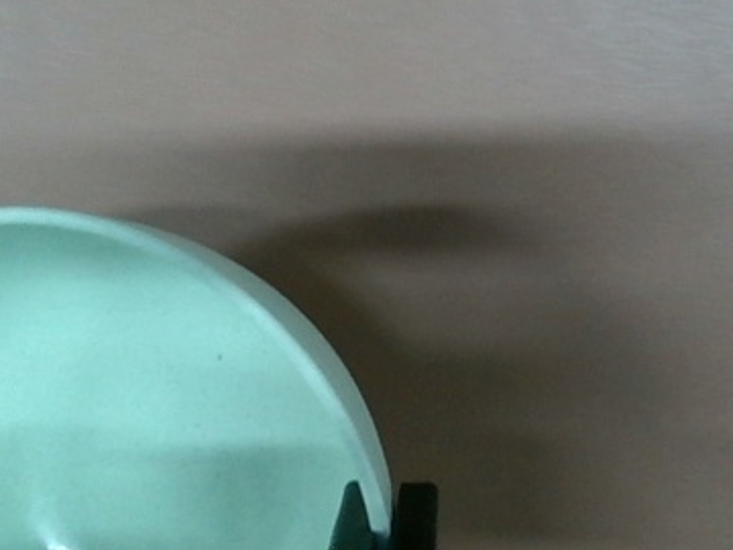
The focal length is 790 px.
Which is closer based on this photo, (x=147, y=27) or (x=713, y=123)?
(x=713, y=123)

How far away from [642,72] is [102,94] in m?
0.136

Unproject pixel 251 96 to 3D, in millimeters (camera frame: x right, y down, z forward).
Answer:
(-28, -45, 198)

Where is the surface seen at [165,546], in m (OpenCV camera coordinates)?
(-0.048, 0.065, 0.199)

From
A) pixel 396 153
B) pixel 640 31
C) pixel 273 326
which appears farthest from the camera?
pixel 396 153

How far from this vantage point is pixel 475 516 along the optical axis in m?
0.207

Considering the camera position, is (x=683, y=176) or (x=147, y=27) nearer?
(x=683, y=176)

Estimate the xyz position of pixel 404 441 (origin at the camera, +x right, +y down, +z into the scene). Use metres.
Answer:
(0.010, 0.043, 0.208)

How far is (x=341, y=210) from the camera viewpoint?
199 millimetres

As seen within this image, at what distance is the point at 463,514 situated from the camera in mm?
208

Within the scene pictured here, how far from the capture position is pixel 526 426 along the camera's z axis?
19.8cm

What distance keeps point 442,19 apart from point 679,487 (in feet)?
0.421

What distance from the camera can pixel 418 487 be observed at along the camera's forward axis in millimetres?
160

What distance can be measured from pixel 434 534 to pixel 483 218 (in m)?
0.079

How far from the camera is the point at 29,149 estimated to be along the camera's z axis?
0.218m

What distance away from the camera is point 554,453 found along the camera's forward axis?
0.198m

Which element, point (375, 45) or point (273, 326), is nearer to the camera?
point (273, 326)

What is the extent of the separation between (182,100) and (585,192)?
4.08 inches

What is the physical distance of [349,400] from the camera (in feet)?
0.482

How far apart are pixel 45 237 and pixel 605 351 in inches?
5.01

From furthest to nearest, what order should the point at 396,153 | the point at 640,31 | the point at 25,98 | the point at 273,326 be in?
the point at 25,98
the point at 396,153
the point at 640,31
the point at 273,326

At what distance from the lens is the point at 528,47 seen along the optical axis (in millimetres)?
178

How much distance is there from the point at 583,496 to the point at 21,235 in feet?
0.469
